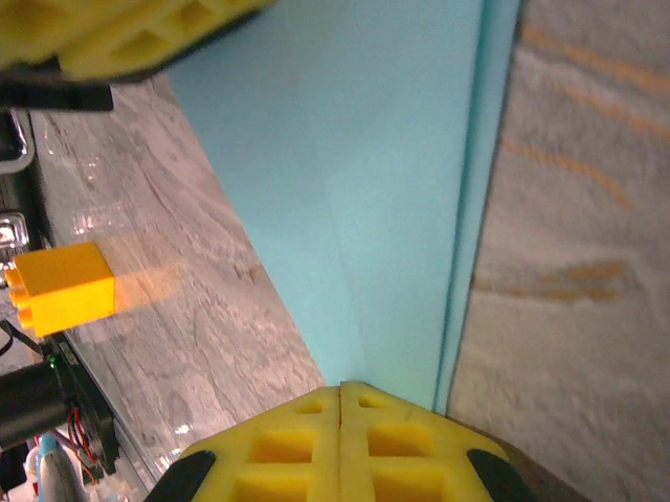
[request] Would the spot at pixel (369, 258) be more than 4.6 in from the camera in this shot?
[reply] no
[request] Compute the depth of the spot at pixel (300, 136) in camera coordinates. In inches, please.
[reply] 3.4 in, roughly.
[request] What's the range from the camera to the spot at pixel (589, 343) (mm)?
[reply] I'd say 55 mm.
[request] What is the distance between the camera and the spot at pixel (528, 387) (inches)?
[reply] Roughly 2.5 in.
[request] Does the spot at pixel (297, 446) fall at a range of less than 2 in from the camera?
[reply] no
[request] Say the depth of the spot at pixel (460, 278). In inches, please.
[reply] Somewhere near 2.6 in.
